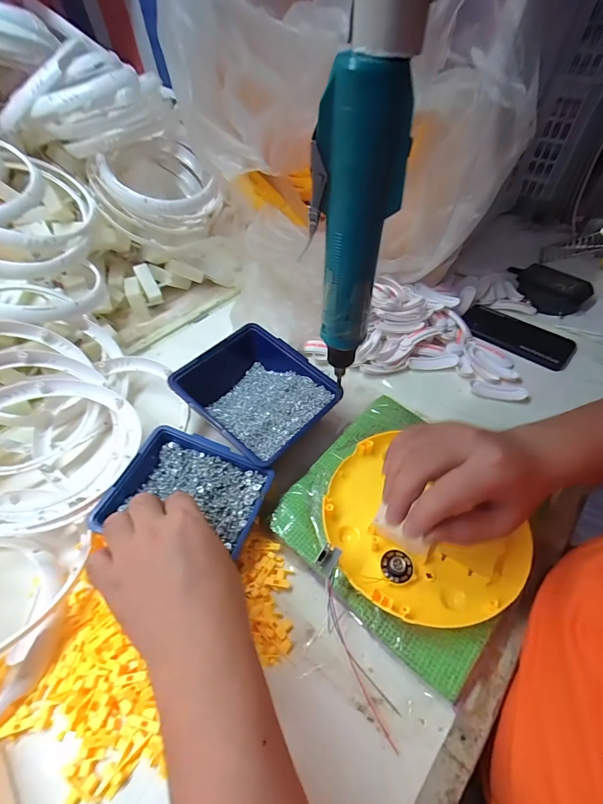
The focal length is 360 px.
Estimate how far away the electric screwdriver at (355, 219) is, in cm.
21.5
